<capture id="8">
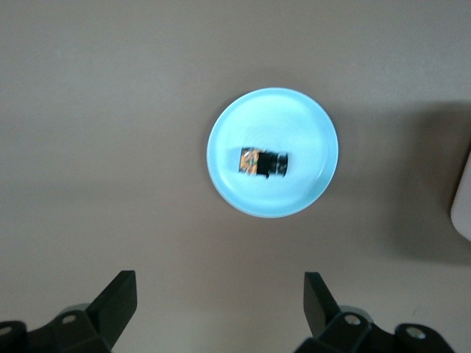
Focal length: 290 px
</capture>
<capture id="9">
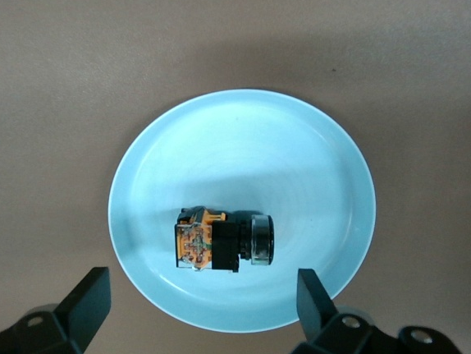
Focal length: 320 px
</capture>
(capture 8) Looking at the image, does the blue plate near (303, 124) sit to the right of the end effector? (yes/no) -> yes
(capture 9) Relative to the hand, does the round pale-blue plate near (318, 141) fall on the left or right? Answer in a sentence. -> To line up with the round pale-blue plate near (318, 141), the gripper must shift right.
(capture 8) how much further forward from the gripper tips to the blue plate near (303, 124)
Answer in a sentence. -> The approach depth from the fingertips to the blue plate near (303, 124) is about 25.2cm.
